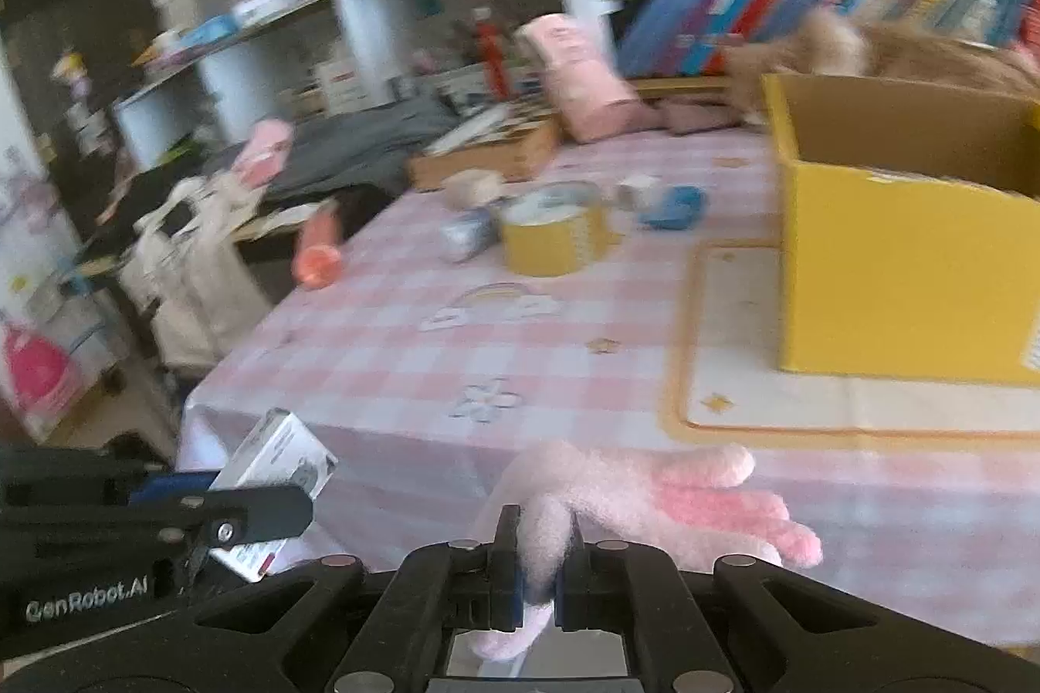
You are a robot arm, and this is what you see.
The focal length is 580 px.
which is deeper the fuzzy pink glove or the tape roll The tape roll
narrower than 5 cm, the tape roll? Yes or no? No
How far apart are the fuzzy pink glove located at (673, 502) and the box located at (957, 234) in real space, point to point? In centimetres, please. 19.0 cm
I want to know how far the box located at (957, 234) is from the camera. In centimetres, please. 20.3 cm
